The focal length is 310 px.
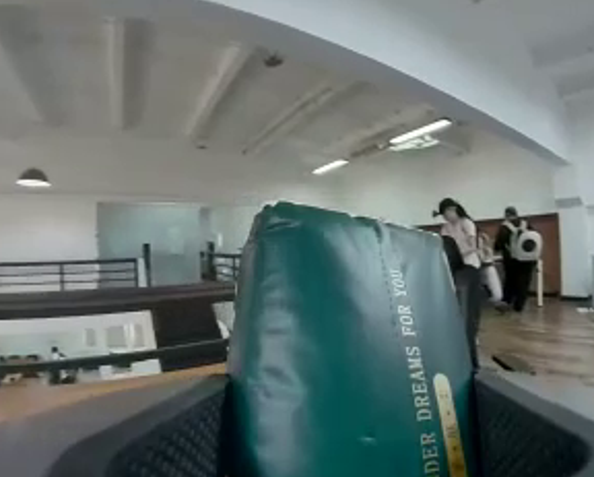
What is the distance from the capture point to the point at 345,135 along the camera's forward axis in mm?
6022

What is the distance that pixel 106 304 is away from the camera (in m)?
0.979

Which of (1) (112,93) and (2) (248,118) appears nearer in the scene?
(1) (112,93)

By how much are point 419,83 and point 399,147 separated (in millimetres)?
3338

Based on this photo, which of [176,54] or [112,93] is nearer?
[176,54]

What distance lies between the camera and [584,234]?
3.398 meters

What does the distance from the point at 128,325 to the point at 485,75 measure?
5852 millimetres

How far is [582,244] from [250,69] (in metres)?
5.505

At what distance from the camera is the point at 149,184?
5762mm

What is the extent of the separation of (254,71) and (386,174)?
3373 millimetres

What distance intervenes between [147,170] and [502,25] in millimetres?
6081

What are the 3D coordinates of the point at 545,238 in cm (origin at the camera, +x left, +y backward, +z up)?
(-393.7, -399.7, -2.7)

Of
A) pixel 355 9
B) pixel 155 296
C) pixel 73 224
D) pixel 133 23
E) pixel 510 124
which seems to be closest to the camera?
pixel 155 296

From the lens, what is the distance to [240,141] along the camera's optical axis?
645.3cm

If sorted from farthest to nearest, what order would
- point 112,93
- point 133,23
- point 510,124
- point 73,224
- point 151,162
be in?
point 151,162
point 73,224
point 112,93
point 133,23
point 510,124

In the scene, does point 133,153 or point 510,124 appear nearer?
point 510,124

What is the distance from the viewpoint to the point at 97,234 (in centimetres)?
548.4

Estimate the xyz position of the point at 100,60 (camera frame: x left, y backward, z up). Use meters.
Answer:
(2.798, -3.702, 2.376)

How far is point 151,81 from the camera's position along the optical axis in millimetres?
4382

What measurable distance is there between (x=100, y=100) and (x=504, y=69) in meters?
5.880

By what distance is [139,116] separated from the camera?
5.457 meters

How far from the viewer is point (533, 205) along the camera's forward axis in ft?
13.206

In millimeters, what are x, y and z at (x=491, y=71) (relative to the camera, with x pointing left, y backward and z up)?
(-1752, -2290, 1569)
